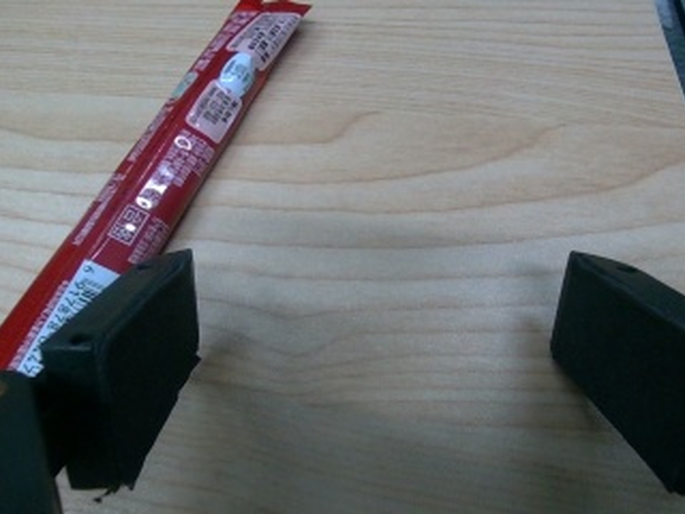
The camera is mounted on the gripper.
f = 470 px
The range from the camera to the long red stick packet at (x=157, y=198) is 0.112 m.
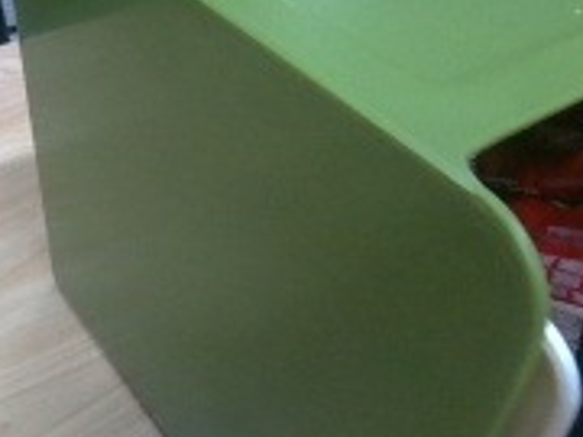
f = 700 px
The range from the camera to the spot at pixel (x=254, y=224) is 0.107 m.
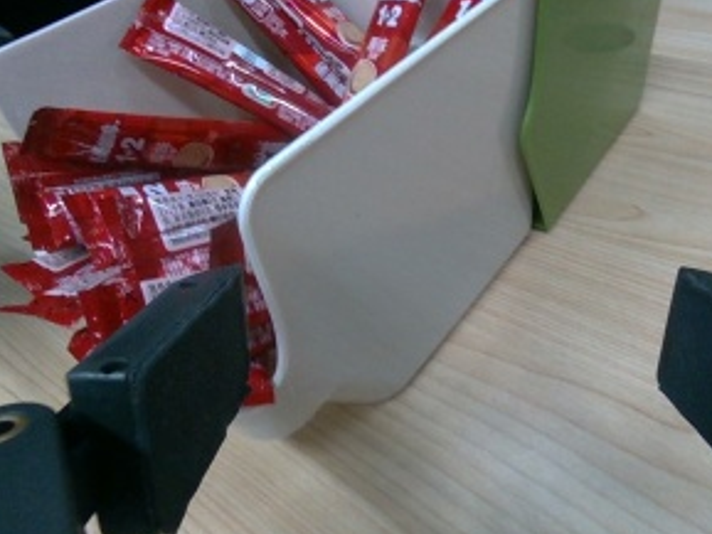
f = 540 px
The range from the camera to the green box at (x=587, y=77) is 0.206 m.
